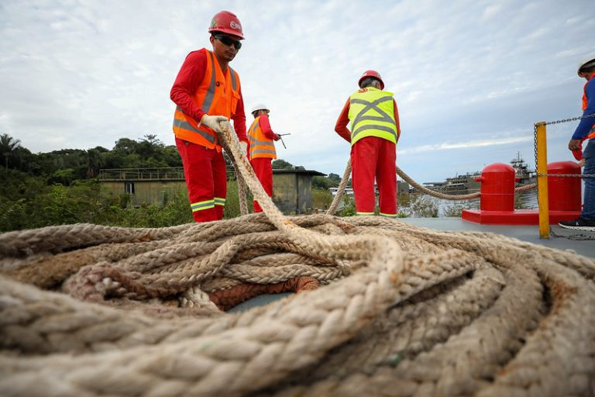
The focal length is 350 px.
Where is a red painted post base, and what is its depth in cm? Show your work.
Position in the image: (515, 215)
Edges: (461, 217), (579, 214)
Apparent size = √((579 - 461)² + (217 - 214)²) = 118 px
Real size ≈ 135.0 cm
Distance from the camera = focal length × real size / apparent size = 350 × 135.0 / 118 = 400.4 cm
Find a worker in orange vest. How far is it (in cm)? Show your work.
Position in the image: (207, 115)
Edges: (199, 220), (218, 12)
Apparent size = √((218 - 199)² + (220 - 12)²) = 209 px
Real size ≈ 169.7 cm
Distance from the camera = focal length × real size / apparent size = 350 × 169.7 / 209 = 284.2 cm
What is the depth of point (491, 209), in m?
4.118
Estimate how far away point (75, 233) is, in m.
1.778
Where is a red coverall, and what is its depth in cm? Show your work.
Position in the image: (197, 154)
Edges: (193, 52), (211, 219)
Apparent size = √((211 - 193)² + (219 - 52)²) = 168 px
Real size ≈ 135.3 cm
Distance from the camera = focal length × real size / apparent size = 350 × 135.3 / 168 = 281.9 cm
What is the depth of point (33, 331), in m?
1.237
